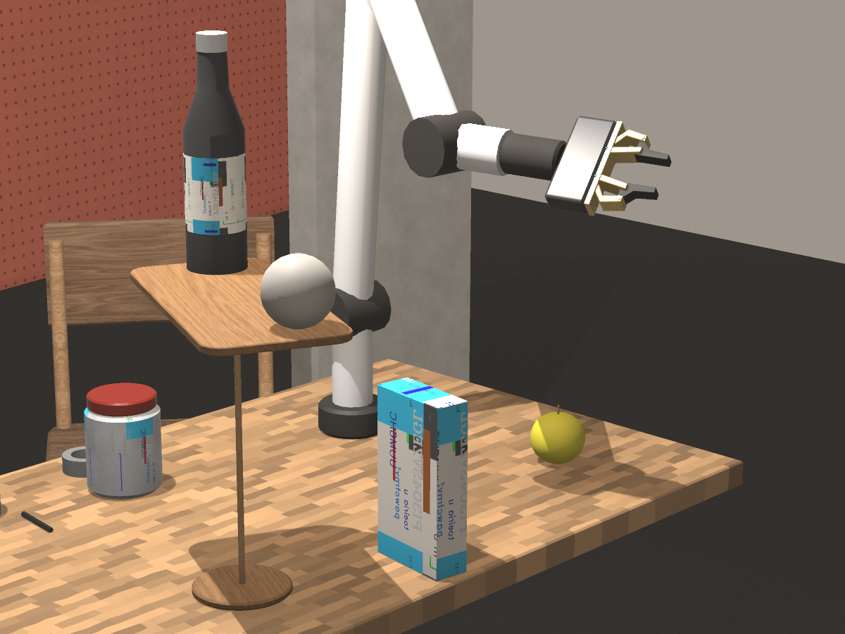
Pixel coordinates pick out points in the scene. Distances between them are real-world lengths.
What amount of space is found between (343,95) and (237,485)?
55.3 cm

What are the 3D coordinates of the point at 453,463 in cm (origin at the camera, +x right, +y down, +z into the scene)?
(3.0, 14.2, 197.7)

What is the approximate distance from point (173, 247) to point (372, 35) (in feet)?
5.110

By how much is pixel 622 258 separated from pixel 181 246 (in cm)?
335.3

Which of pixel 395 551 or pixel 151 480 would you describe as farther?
pixel 151 480

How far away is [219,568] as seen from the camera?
79.08 inches

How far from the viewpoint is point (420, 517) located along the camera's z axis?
2000mm

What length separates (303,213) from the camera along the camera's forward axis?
13.538 ft

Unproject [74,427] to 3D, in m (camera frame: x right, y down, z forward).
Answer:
(-0.651, 0.206, 3.817)

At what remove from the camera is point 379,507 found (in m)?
2.053

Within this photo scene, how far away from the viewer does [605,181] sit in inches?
79.72

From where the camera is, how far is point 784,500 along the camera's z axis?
4740mm

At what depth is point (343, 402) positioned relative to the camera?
2405mm

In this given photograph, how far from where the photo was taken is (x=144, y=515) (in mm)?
2165

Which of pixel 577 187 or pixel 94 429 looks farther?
pixel 94 429

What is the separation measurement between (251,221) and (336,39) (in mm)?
489

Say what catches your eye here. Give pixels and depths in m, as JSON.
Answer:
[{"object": "ball", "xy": [298, 291], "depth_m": 1.762}, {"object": "jar", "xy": [123, 441], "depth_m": 2.186}]

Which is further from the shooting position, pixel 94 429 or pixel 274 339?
pixel 94 429
